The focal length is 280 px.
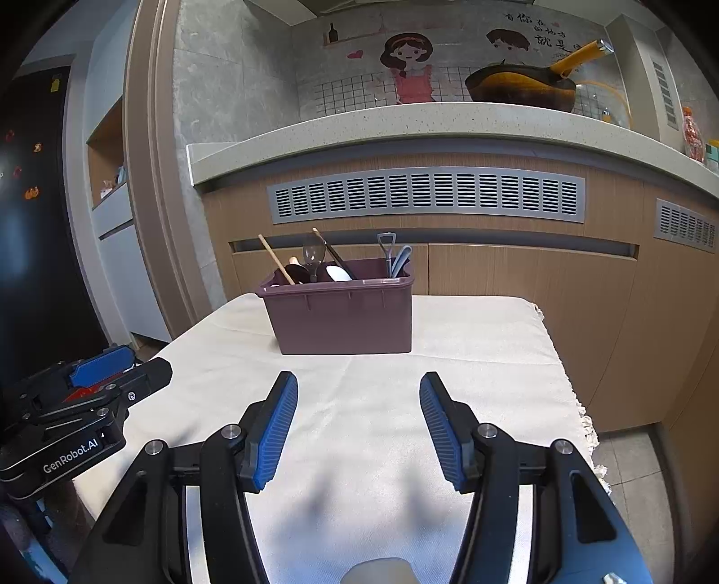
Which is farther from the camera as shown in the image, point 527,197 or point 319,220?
point 319,220

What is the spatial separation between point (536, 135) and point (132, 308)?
6.165ft

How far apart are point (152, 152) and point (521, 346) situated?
758 mm

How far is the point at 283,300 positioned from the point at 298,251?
9.57 inches

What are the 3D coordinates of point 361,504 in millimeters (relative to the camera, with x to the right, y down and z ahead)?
(3, 154, 173)

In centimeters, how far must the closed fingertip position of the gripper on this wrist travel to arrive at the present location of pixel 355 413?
15.5

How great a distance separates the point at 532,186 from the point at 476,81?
37.2 cm

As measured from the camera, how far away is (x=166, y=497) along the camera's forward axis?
0.048m

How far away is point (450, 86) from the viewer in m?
0.709

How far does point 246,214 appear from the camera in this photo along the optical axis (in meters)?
0.541

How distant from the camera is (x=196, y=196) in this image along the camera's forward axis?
534mm

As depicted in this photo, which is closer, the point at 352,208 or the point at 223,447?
the point at 223,447

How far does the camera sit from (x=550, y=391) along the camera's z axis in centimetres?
23.9

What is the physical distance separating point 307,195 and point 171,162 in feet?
1.068

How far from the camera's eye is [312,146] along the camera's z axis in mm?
414

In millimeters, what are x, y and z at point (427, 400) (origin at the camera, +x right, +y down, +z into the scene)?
(29, 39, 106)

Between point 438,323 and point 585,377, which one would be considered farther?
point 585,377

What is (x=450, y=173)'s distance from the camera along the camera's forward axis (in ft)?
1.287

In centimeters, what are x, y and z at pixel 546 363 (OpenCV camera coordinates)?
(23.2, 7.2, 27.8)

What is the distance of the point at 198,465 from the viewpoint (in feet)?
0.211

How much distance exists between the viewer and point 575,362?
44.7cm

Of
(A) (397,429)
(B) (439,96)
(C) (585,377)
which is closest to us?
(A) (397,429)

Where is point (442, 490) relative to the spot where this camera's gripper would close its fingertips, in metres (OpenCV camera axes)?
(0.065, 0.109, 0.045)

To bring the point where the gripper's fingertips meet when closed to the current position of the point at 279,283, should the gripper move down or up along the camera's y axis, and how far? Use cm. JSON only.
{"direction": "up", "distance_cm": 6.6}

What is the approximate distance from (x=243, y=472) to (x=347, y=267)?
12.88 inches

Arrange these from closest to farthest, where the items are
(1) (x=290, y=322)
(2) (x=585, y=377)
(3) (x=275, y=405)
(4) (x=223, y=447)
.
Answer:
1. (4) (x=223, y=447)
2. (3) (x=275, y=405)
3. (1) (x=290, y=322)
4. (2) (x=585, y=377)

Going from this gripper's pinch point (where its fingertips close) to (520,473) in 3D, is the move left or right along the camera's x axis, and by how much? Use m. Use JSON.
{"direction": "right", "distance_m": 0.043}
